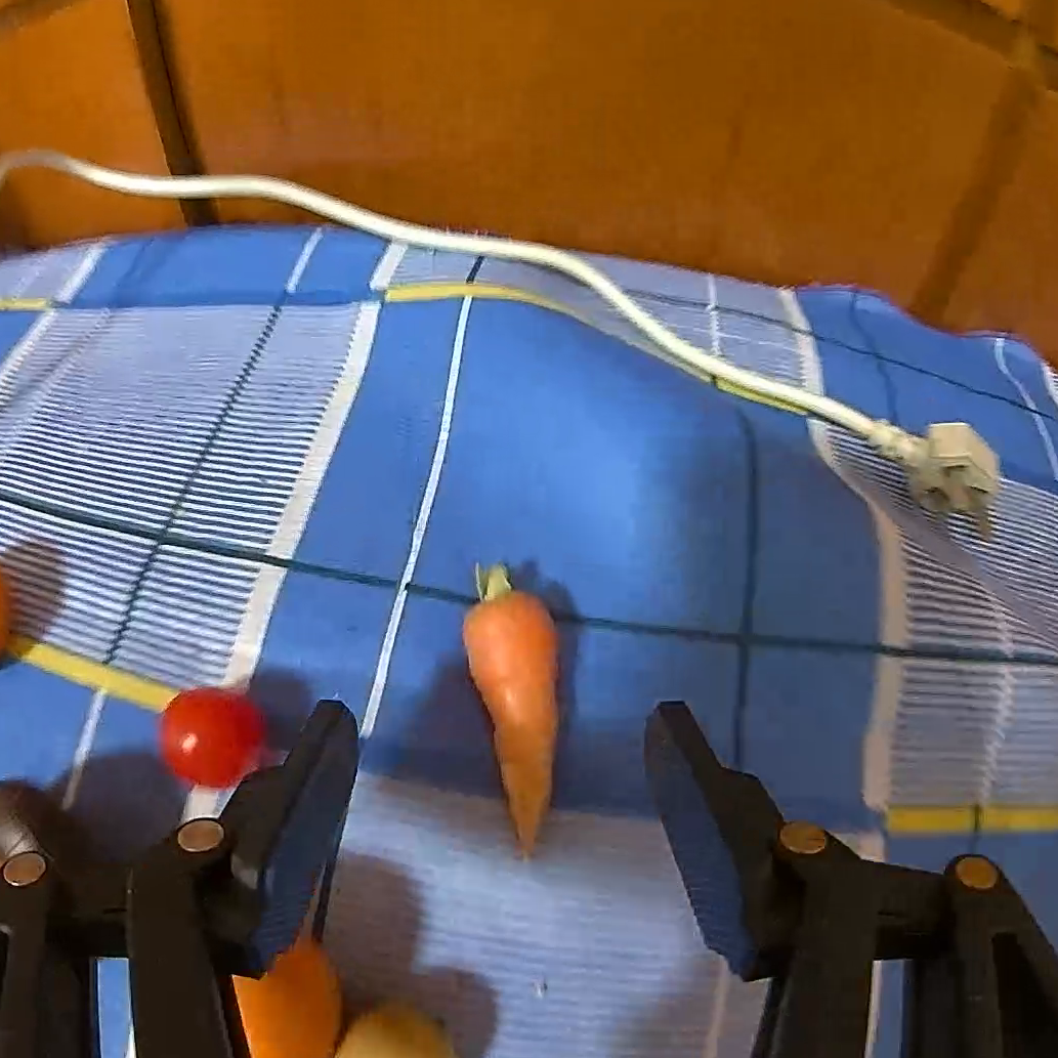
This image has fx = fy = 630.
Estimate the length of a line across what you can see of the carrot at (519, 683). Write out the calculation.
Physical size ~ 6.4 cm
Edges: (496, 565), (546, 818)
Size in the image = sqrt((546 - 496)**2 + (818 - 565)**2) = 258 px
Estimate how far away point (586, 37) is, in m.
0.189
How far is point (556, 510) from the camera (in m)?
0.179
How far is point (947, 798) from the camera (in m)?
0.133
